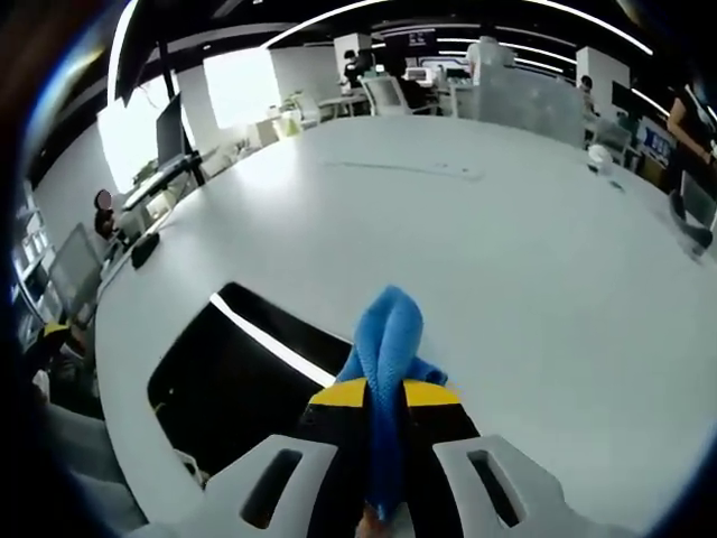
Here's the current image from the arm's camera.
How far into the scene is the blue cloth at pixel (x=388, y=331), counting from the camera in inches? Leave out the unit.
4.7
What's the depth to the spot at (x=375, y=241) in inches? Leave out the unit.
9.1
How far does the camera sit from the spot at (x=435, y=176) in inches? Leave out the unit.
12.8
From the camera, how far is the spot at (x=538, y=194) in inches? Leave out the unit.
10.8
